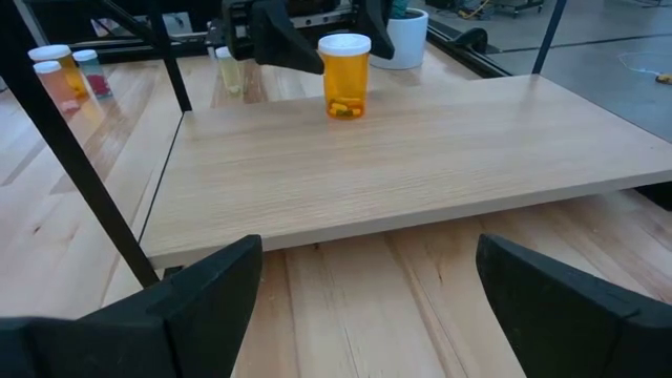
required jaw opening for the yellowish bottle located at x=343, y=47 ... 41 mm.
the yellowish bottle located at x=343, y=47 major axis length ... 79 mm.
estimated depth of the yellowish bottle located at x=343, y=47 ... 305 mm.
